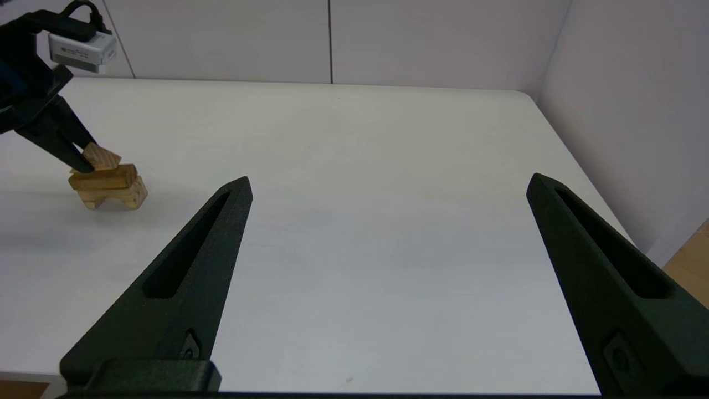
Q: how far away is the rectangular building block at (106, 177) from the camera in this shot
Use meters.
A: 0.371 meters
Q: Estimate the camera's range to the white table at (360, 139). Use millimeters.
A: 526 millimeters
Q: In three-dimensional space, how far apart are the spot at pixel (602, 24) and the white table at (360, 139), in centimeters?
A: 35.3 centimeters
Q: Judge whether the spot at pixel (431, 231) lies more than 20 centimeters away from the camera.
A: Yep
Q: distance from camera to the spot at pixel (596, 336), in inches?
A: 3.3 inches
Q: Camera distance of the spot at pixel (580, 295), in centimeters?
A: 9.0 centimeters
